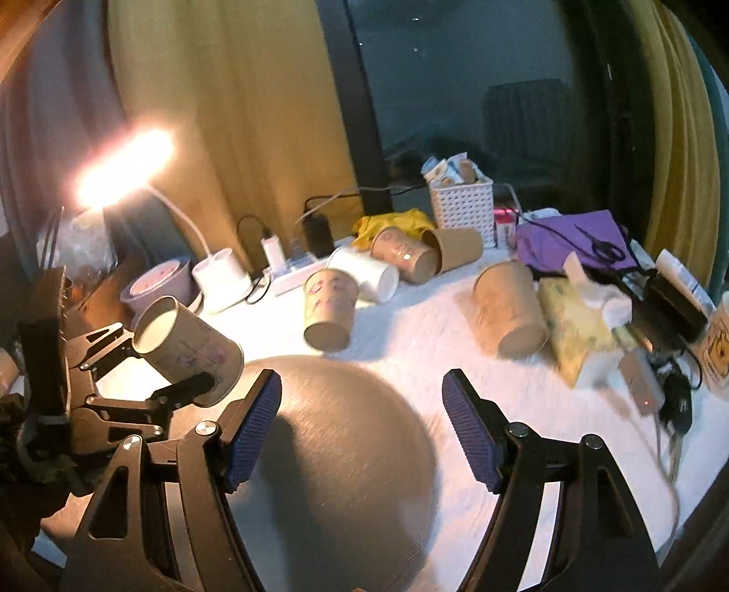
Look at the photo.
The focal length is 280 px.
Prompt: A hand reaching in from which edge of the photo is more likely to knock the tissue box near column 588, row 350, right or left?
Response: right

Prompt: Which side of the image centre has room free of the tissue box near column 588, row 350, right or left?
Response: left

